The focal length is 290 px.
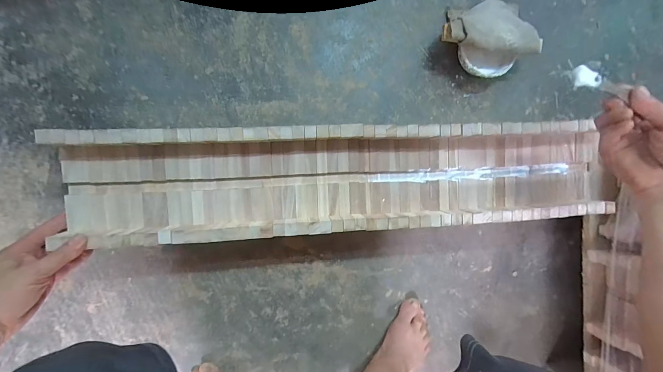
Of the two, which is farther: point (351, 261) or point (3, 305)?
point (351, 261)

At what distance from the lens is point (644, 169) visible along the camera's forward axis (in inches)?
13.91

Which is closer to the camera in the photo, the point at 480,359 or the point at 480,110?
the point at 480,359

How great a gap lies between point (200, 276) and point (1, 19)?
21.52 inches

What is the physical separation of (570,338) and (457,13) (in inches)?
29.57

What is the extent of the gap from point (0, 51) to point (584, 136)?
101.3cm

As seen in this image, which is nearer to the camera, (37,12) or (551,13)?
(37,12)

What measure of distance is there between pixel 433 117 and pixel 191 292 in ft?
1.943

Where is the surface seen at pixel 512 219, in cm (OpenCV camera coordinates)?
(29.7, 5.4, 47.5)

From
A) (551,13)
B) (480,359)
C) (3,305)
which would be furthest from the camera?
(551,13)

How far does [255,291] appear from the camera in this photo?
0.575m

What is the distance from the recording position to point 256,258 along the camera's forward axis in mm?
572

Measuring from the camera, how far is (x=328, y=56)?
1.850 ft

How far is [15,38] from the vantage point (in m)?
0.491

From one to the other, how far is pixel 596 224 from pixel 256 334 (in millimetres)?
686

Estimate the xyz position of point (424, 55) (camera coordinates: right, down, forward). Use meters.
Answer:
(0.187, -0.265, 0.586)

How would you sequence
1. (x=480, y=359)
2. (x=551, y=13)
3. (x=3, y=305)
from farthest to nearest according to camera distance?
(x=551, y=13) > (x=3, y=305) > (x=480, y=359)

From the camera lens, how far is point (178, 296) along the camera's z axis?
55.9 centimetres

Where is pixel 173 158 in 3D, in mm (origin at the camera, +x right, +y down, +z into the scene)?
(-237, -42, 437)

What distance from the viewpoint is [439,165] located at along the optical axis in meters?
0.495

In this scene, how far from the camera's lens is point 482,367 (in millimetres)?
275

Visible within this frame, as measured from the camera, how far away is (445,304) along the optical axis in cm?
62.8

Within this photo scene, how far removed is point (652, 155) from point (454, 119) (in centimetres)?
30.6
